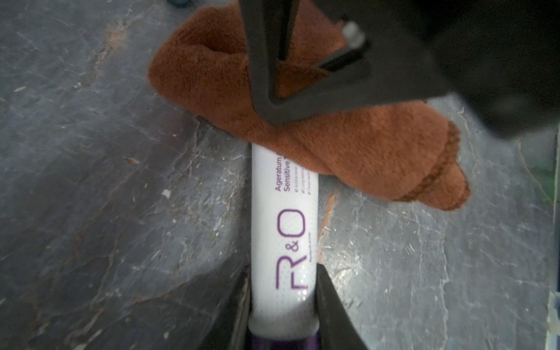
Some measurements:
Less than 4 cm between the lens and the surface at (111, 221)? no
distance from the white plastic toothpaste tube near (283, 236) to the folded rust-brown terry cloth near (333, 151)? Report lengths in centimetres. About 4.1 cm apart.
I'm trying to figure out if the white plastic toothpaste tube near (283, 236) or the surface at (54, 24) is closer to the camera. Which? The white plastic toothpaste tube near (283, 236).
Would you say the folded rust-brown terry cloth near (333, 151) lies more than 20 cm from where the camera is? no
